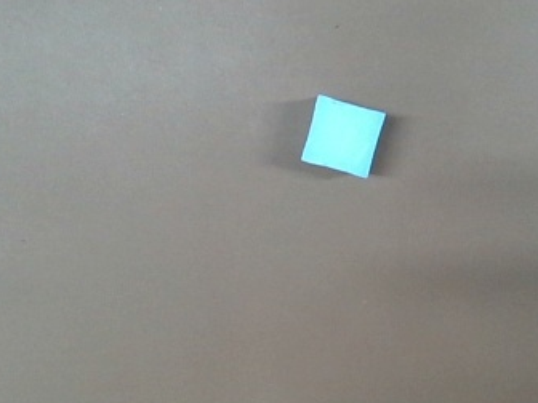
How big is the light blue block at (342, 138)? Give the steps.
Actual size ≈ 5.8 cm
Endpoints: (334, 168), (352, 104)
Size in pixels = √((352 - 334)² + (168 - 104)²) = 66 px
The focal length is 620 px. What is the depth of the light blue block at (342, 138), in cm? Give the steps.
Depth = focal length × actual size / size in pixels = 620 × 5.8 / 66 = 54.5 cm
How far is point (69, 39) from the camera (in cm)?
58.4
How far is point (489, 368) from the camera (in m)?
0.638
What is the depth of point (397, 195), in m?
0.606
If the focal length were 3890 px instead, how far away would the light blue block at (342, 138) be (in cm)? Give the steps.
Depth = focal length × actual size / size in pixels = 3890 × 5.8 / 66 = 341.8 cm
